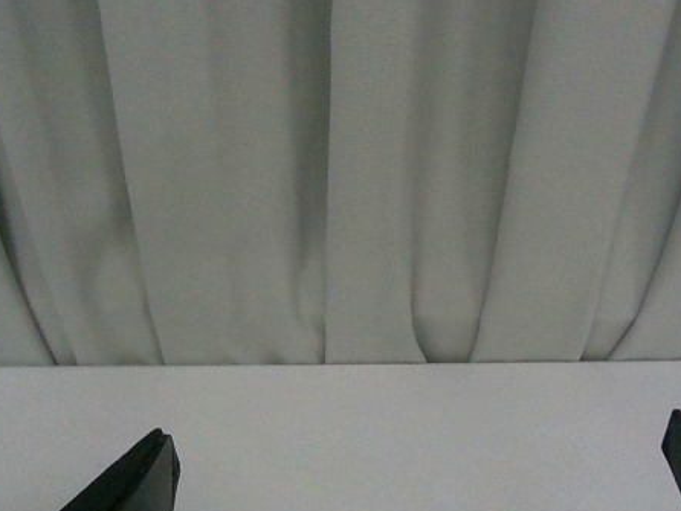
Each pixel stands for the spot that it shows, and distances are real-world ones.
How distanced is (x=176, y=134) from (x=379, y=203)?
14.3 centimetres

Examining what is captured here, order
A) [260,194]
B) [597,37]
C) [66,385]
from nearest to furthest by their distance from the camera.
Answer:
[597,37] → [260,194] → [66,385]

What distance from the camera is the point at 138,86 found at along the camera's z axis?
0.39m

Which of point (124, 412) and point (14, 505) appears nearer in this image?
point (14, 505)

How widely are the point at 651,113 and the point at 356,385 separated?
0.30 m

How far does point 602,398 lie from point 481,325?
0.12 m

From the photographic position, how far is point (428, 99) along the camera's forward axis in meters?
0.41

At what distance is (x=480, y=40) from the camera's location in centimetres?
39.6

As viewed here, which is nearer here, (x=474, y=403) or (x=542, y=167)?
(x=542, y=167)

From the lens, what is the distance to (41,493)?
16.26 inches

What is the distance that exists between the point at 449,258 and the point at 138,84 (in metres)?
0.25

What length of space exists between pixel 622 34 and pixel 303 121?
20.5 cm

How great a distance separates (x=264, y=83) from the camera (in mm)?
399

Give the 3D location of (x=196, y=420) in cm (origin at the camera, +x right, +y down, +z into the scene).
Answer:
(-11.4, 13.1, 47.6)

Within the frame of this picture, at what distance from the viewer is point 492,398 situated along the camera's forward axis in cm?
49.7

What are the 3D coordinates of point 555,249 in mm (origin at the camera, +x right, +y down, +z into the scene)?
(160, -4, 453)

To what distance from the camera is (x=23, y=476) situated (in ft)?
1.40

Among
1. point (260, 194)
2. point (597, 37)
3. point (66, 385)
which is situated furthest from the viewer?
point (66, 385)

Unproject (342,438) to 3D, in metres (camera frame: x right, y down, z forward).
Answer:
(0.002, 0.141, 0.458)

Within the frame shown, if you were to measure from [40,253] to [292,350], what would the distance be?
0.21m

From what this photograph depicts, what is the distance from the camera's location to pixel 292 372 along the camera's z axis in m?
0.53

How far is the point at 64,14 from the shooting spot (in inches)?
15.20
